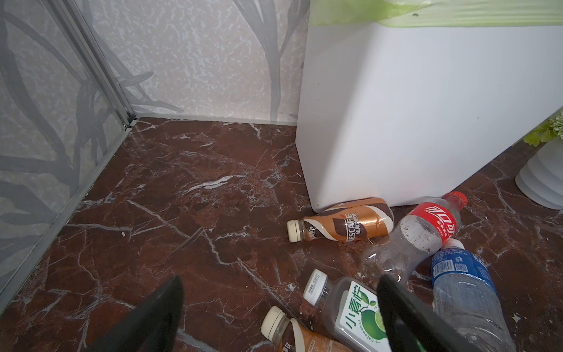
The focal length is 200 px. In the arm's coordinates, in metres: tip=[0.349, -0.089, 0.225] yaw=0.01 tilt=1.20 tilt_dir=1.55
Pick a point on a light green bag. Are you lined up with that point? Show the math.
Light green bag: at (391, 12)
Spot straight below the gripper: (265, 334)
Gap right in the picture ≈ 0.074 m
Gap up in the picture ≈ 0.147 m
Picture right, in the arm's axes = (cos(yaw), sin(yaw)) = (cos(0.01), sin(0.01)) = (1.000, 0.010)
Picture up, in the arm's axes = (-sin(yaw), cos(yaw)) = (-0.010, 1.000)
Move = gap right * picture right + gap up * picture up = 0.074 * (1.000, 0.010) + 0.147 * (-0.010, 1.000) = (0.073, 0.148) m
Target = tip + move = (0.349, -0.089) + (0.073, 0.148) = (0.422, 0.059) m
Length of the move = sqrt(0.073^2 + 0.148^2) = 0.165 m
Lined up (within 0.02 m)? 0.165 >= 0.02, so no
